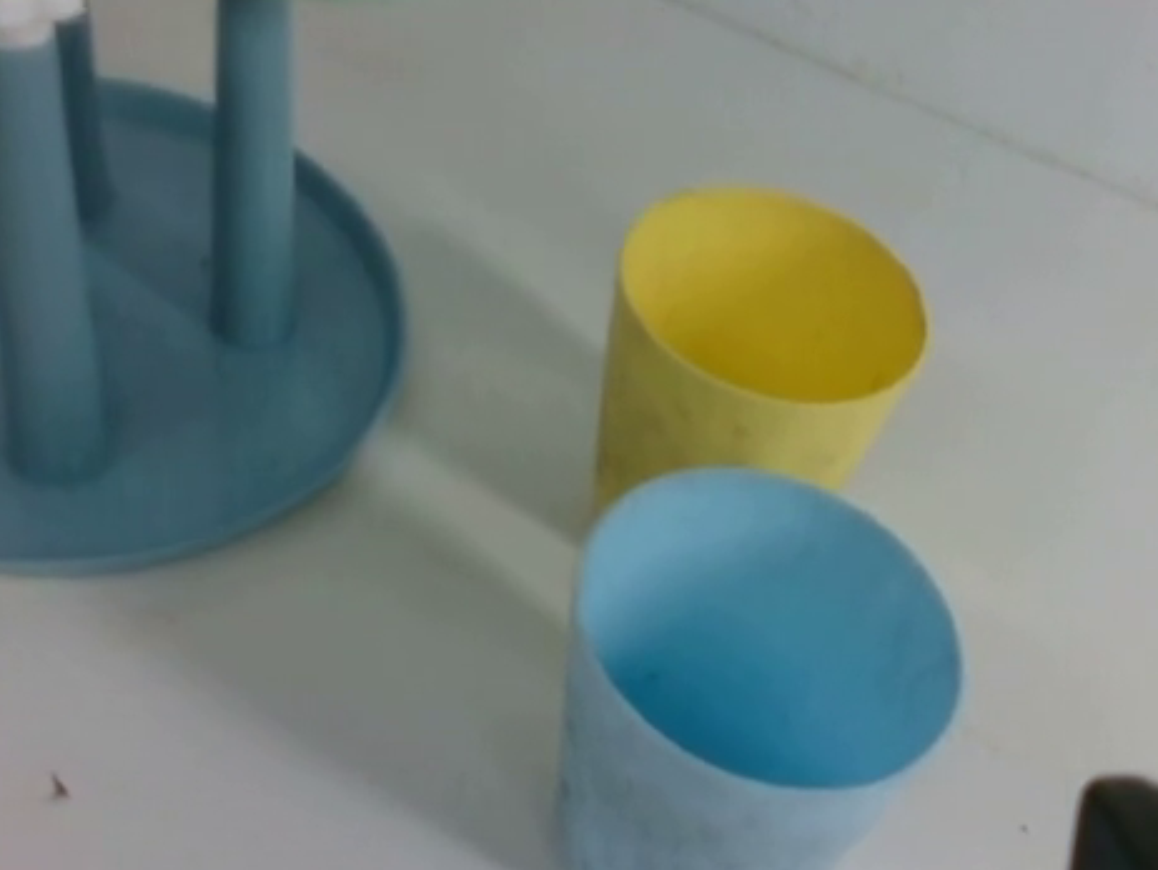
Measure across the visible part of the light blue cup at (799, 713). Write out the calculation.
True span ≈ 7.3 cm
Endpoints: (568, 698), (948, 723)
Span in pixels = √((948 - 568)² + (723 - 698)²) = 381 px
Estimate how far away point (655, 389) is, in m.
0.36
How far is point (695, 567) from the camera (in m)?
0.34
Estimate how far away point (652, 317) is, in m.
0.40
